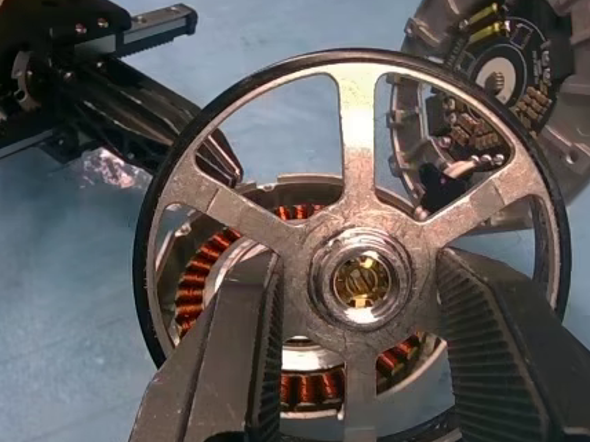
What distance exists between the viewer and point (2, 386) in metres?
0.174

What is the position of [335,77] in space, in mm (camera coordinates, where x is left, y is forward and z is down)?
(-7, 94, -25)

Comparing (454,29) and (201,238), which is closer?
(201,238)

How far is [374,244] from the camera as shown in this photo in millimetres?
96

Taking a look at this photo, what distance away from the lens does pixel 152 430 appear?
0.061 m

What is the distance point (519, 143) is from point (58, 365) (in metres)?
0.156

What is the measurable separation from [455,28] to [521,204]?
0.085 metres

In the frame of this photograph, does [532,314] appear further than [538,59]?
No

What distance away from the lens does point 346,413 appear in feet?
0.357

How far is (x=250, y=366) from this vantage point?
67 millimetres

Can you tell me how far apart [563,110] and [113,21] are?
156mm

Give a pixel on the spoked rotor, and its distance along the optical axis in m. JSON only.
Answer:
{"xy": [239, 207], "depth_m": 0.098}

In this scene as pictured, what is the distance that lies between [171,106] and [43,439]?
0.376 ft

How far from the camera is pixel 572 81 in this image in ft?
0.446

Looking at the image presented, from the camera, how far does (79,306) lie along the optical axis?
0.196 metres

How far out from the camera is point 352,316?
0.098 meters

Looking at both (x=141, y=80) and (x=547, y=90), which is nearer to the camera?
(x=547, y=90)

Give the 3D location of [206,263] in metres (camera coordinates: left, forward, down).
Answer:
(0.024, 0.148, 0.012)
